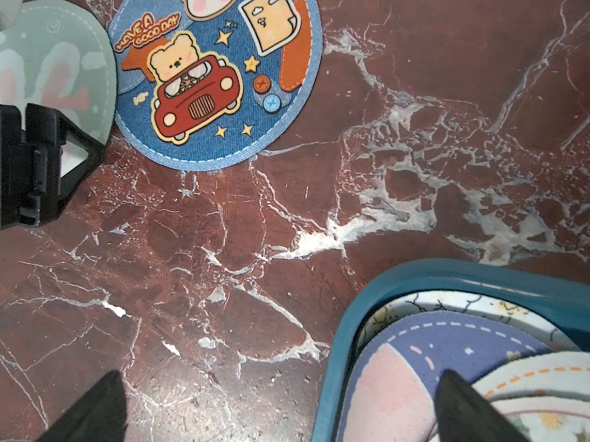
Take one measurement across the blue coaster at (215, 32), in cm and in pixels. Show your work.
True size ~ 17.1 cm
Edges: (116, 60), (322, 44)
Size in pixels = sqrt((322 - 116)**2 + (60 - 44)**2) = 207 px
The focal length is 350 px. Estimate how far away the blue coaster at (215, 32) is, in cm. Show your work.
Distance = focal length * true size / size in pixels = 350 * 17.1 / 207 = 28.9 cm
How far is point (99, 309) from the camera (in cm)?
26.8
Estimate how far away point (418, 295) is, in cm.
21.7
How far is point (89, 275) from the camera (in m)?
0.273
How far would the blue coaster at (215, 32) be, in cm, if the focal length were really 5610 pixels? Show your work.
Distance = focal length * true size / size in pixels = 5610 * 17.1 / 207 = 463.4 cm
